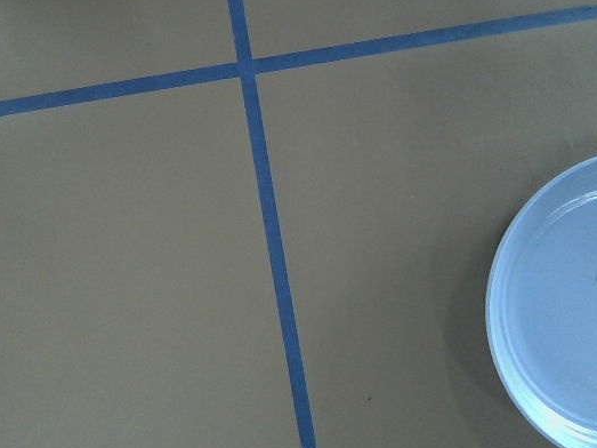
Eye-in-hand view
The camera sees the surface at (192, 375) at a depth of 0.350m.
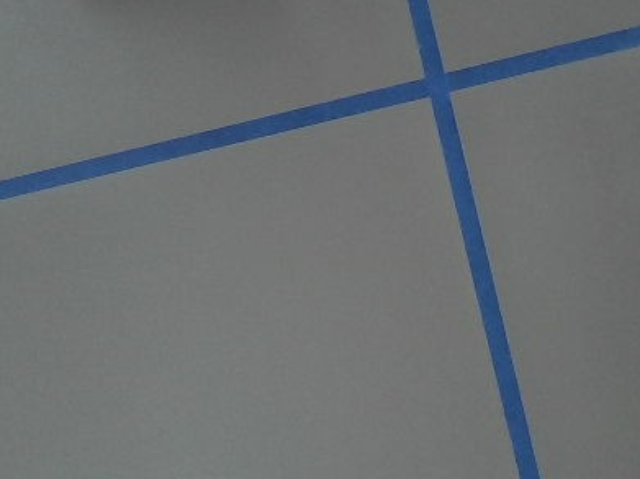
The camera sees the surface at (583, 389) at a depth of 0.387m.
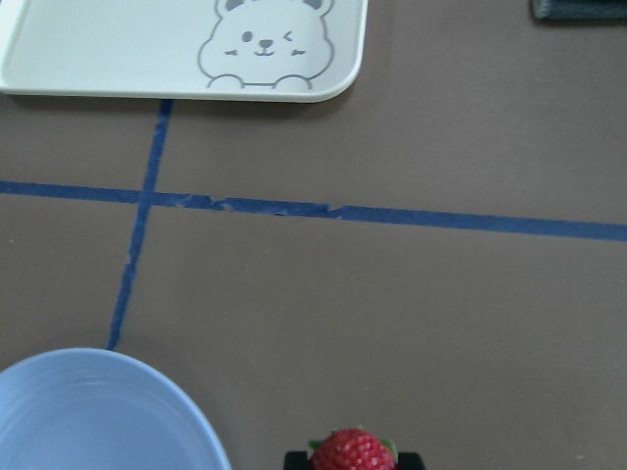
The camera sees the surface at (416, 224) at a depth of 0.282m.
